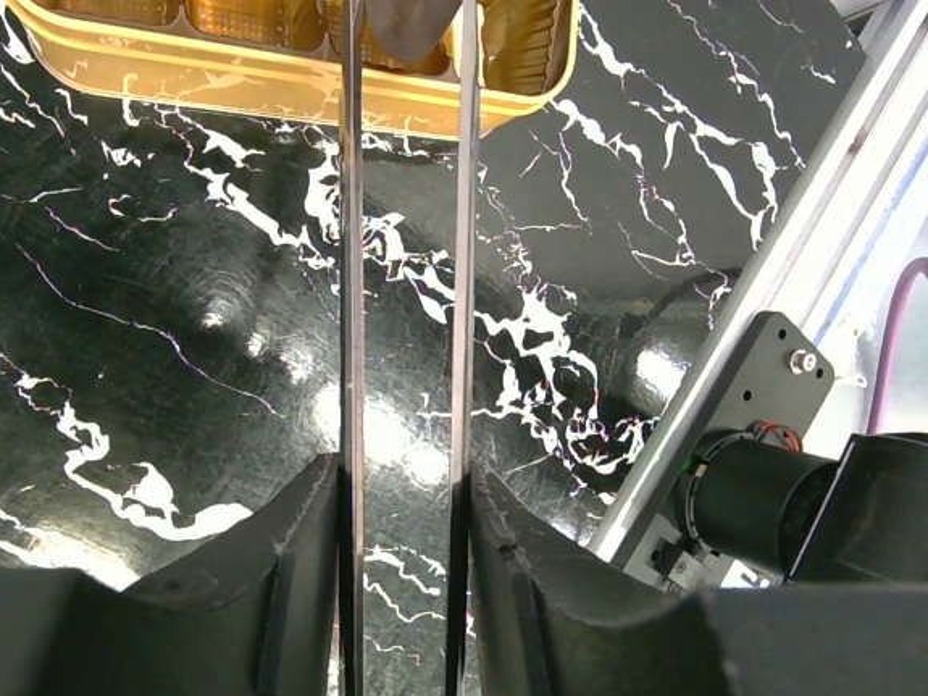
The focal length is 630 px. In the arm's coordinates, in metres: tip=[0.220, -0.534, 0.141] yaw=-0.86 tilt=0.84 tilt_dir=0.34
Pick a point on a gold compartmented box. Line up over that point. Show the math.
Gold compartmented box: pixel (259, 57)
Spot straight below the gripper: (296, 412)
Gap right in the image ~ -0.025 m
Gap up in the image ~ 0.115 m
Image right, in the arm's axes = (cos(yaw), sin(yaw)) = (cos(-0.86), sin(-0.86)) = (0.652, -0.758)
Image up, in the arm's axes = (-sin(yaw), cos(yaw)) = (0.758, 0.652)
Move = gap right * image right + gap up * image up = -0.025 * (0.652, -0.758) + 0.115 * (0.758, 0.652) = (0.071, 0.094) m
New position = tip + move = (0.220, -0.534) + (0.071, 0.094) = (0.291, -0.440) m
Distance to move = sqrt(0.071**2 + 0.094**2) = 0.118 m
Already lined up (within 0.02 m)? 0.118 >= 0.02, so no
